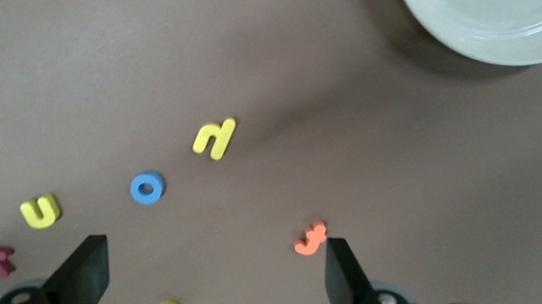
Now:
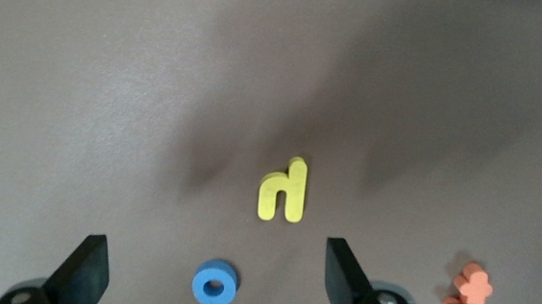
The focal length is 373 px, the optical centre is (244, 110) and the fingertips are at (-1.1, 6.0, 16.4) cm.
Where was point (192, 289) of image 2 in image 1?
[130, 186]
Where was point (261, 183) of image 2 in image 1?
[201, 127]
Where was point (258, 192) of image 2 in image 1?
[197, 132]
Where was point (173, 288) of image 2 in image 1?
[115, 182]
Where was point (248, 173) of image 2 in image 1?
[194, 118]
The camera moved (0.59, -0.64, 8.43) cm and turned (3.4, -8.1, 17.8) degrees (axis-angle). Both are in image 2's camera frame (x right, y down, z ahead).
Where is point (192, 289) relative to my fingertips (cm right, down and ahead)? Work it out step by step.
Match in image 1: (130, 186)
Lens distortion: small
Without the rotation = (130, 186) rotated by (-3.4, 8.1, -17.8) degrees = (215, 230)
Disparity in y = 230 - 289 = -59 px
Pixels from centre = 230 - 110 = 120 px
Depth = (focal length * move down - pixels from centre * move ahead) / disparity = (373 * (-0.64) - 120 * 8.43) / (-59) = (-238.72 - 1011.6) / (-59) = -1250.32 / (-59) = 21.2 cm
Right of the camera = (x - centre x) * depth / focal length = (192 - 244) * 21.2 / 373 = -3.0 cm
Down from the camera = (y - centre y) * depth / focal length = (289 - 110) * 21.2 / 373 = 10.2 cm
Offset = (right, down, depth) - fingertips = (-3.0, 10.2, 21.2) - (-1.1, 6.0, 16.4) = (-1.9, 4.2, 4.8) cm
Would the fingertips close on that exact spot? no
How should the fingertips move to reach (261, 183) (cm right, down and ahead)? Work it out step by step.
Match in image 1: (201, 127)
Lens distortion: small
Without the rotation = (201, 127) rotated by (-3.4, 8.1, -17.8) degrees = (264, 153)
Disparity in y = 153 - 183 = -30 px
Pixels from centre = 153 - 110 = 43 px
Depth = (focal length * move down - pixels from centre * move ahead) / disparity = (373 * (-0.64) - 43 * 8.43) / (-30) = (-238.72 - 362.49) / (-30) = -601.21 / (-30) = 20.0 cm
Right of the camera = (x - centre x) * depth / focal length = (261 - 244) * 20.0 / 373 = 0.9 cm
Down from the camera = (y - centre y) * depth / focal length = (183 - 110) * 20.0 / 373 = 3.9 cm
Offset = (right, down, depth) - fingertips = (0.9, 3.9, 20.0) - (-1.1, 6.0, 16.4) = (2.0, -2.1, 3.6) cm
Would the fingertips close on that exact spot? no
